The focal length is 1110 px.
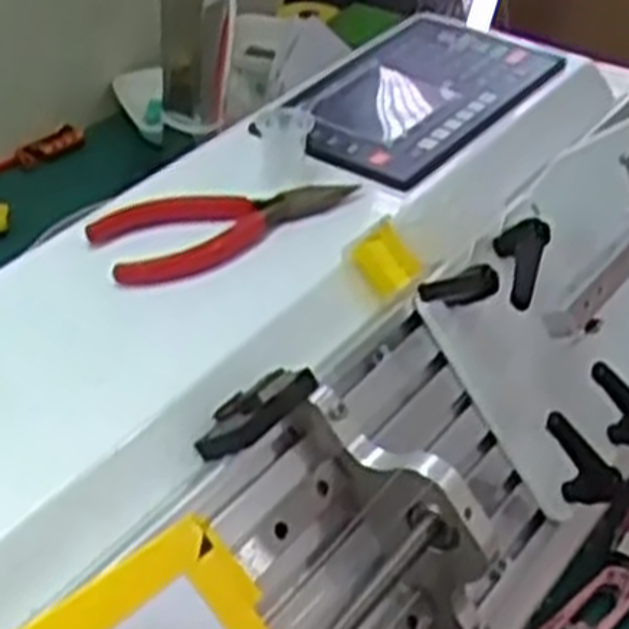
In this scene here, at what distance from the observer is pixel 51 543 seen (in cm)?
36.2

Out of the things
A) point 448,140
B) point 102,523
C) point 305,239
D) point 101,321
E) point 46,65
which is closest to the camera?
point 102,523

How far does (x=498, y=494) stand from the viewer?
0.477 meters

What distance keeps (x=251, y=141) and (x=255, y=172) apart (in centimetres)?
1.6

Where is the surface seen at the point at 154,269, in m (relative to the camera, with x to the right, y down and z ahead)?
(-0.067, -0.019, 0.460)

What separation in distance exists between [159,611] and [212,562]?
0.021 metres

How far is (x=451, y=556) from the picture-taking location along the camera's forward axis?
1.300ft

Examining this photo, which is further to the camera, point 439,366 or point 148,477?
point 439,366

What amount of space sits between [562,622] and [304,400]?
0.589 feet

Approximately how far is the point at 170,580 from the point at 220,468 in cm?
6.9

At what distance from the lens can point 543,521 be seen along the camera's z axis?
48.3cm

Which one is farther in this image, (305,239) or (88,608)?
(305,239)

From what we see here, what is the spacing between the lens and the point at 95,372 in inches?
16.47

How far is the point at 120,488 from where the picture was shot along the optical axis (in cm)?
38.4

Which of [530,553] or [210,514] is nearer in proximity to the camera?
[210,514]

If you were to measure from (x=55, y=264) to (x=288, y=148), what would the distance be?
12.2cm

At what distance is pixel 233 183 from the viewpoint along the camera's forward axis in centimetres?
53.2

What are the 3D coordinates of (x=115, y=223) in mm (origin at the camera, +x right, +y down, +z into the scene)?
(-86, -39, 478)

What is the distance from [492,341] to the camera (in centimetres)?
49.3

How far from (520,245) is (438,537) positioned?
15.2cm

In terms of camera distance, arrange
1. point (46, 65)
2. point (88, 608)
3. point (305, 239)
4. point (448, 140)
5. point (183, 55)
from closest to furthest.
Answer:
point (88, 608)
point (305, 239)
point (448, 140)
point (183, 55)
point (46, 65)

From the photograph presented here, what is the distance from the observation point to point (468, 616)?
414 millimetres

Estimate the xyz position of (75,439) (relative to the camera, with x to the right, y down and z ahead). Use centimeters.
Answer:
(-8.6, 4.5, 39.3)
